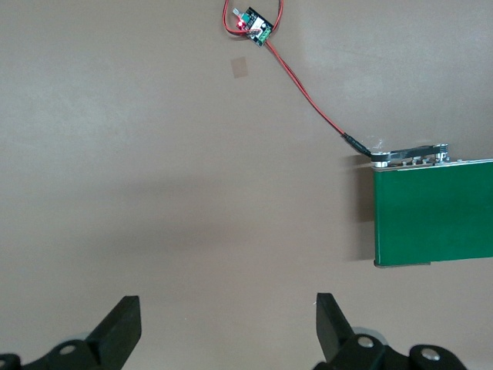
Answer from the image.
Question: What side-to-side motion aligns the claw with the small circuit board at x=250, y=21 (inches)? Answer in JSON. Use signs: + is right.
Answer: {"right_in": 0.5}

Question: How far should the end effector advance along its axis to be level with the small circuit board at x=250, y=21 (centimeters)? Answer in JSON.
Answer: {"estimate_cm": 31.9}

